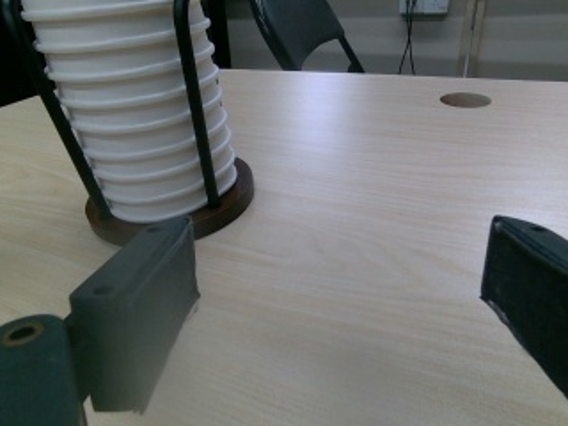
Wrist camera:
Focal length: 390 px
Which of these two is further from the camera: the spot at x=432, y=197, the spot at x=116, y=48?
spot at x=432, y=197

depth check: the spot at x=503, y=187 beyond the spot at x=446, y=268? Return a boolean.
true

how much behind the spot at x=178, y=384 is the spot at x=325, y=93
Use inches. Digits only.
11

Range to the spot at x=389, y=89? Use inches. Digits only.
17

